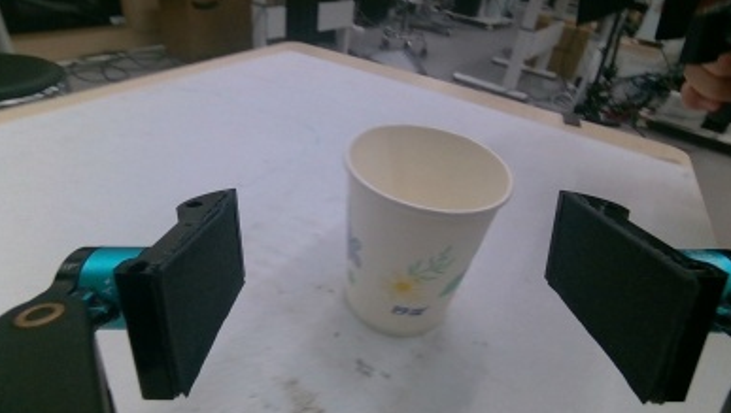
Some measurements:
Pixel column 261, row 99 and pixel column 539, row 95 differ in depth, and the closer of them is pixel column 261, row 99.
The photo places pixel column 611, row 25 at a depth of 1556 millimetres.
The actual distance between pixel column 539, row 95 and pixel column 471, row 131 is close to 2449 millimetres.
